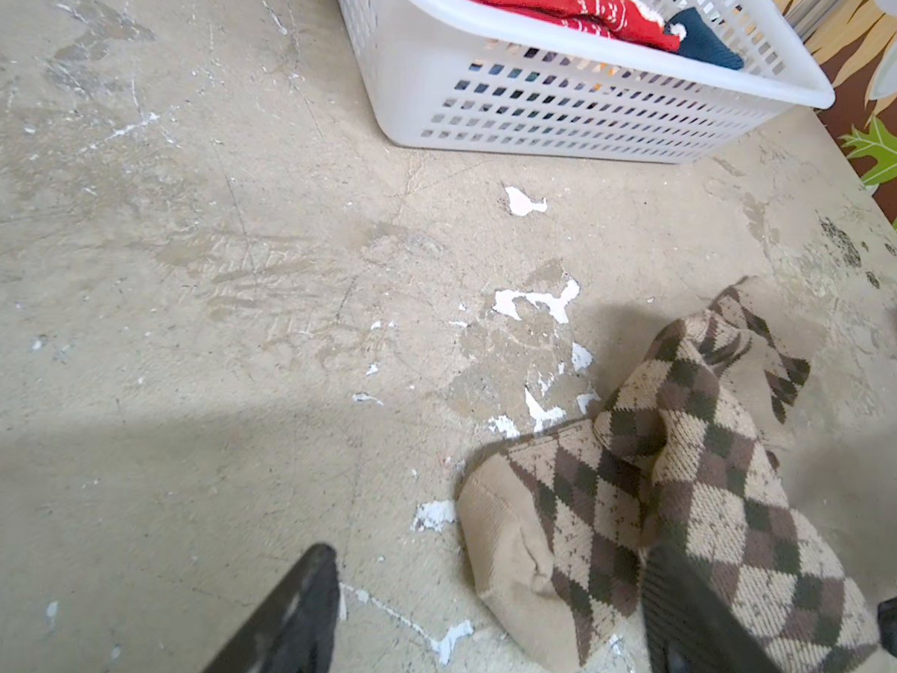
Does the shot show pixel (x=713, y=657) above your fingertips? No.
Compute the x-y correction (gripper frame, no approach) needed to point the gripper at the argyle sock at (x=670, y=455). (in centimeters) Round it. Shift 7cm to the right and 6cm down.
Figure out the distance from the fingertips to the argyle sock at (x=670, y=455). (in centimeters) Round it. I estimate 13cm.
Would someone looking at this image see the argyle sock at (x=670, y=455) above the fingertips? Yes.
